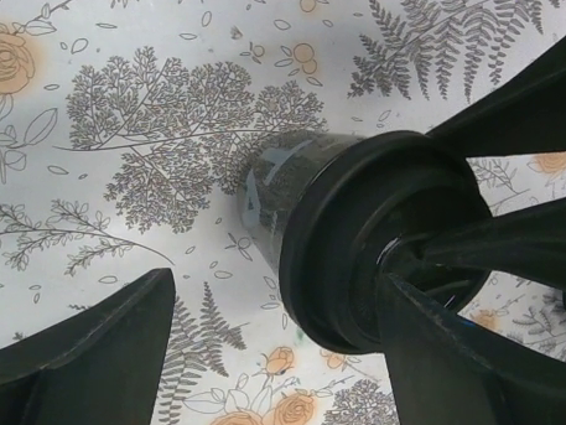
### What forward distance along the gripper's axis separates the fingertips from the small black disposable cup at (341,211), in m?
Approx. 0.024 metres.

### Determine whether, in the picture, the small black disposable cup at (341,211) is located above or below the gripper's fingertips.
Above.

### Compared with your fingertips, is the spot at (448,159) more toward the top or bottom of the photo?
Top.

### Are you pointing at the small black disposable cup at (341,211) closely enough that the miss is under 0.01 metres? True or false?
False.

